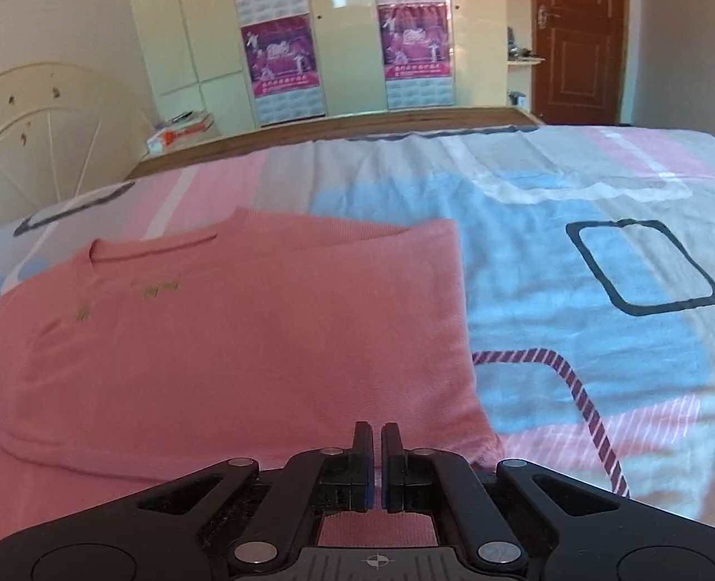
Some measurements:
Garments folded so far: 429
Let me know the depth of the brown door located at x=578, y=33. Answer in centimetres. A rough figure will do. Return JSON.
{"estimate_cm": 223}

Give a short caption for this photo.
Gripper over a folded pink garment

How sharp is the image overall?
Slightly soft and grainy

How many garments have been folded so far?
So far, 429 garments have been folded.

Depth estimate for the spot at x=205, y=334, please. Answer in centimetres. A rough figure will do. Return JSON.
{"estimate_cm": 26}

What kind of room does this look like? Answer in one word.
Bedroom

